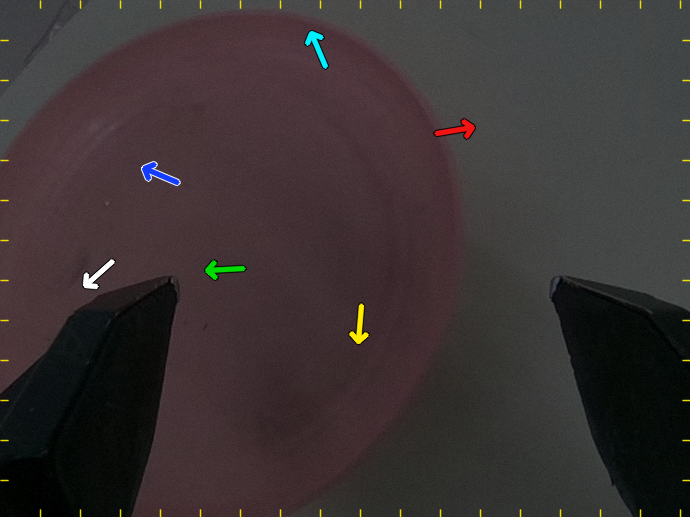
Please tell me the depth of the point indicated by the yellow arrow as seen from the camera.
19.4 cm
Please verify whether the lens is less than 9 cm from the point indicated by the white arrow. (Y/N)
N
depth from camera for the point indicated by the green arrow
22.0 cm
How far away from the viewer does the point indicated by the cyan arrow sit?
23.3 cm
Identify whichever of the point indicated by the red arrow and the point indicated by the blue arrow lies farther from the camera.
the point indicated by the blue arrow
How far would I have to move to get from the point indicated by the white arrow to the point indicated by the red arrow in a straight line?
16.9 cm
